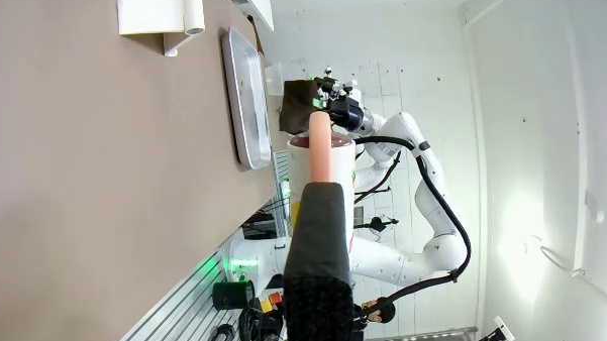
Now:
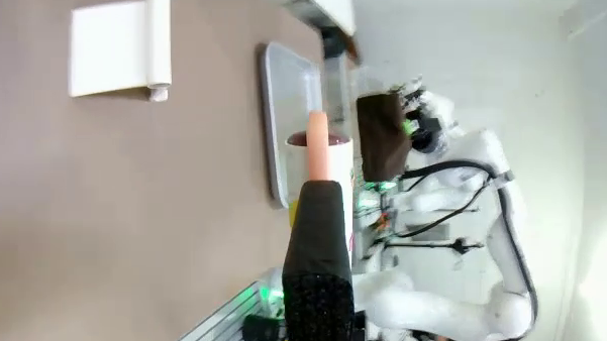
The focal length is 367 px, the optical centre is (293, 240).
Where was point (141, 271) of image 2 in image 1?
[167, 201]
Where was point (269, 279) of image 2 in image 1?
[228, 250]
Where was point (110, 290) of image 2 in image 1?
[148, 212]
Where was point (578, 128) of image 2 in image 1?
[477, 108]
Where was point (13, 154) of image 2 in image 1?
[83, 71]
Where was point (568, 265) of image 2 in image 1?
[480, 234]
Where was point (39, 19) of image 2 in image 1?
out of view
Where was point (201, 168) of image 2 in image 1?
[195, 123]
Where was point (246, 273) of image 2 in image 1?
[229, 224]
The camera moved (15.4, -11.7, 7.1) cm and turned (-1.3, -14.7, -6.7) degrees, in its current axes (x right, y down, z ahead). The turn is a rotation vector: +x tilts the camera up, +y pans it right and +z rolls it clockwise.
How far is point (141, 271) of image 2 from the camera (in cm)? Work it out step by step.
Same point in image 1: (167, 201)
Lens distortion: too large to triangulate
Estimated depth ~ 43.5 cm
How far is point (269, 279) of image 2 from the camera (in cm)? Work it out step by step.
Same point in image 1: (228, 250)
Lens distortion: small
Corrected for the turn = (228, 250) rotated by (1.3, 14.7, 6.7) degrees = (322, 240)
Disparity in x = 322 - 269 = 53 px
Pixels from centre = 322 - 293 = 29 px
Depth = (focal length * move right - pixels from centre * move ahead) / disparity = (367 * 15.4 - 29 * 7.1) / 53 = (5651.8 - 205.9) / 53 = 5445.9 / 53 = 102.8 cm
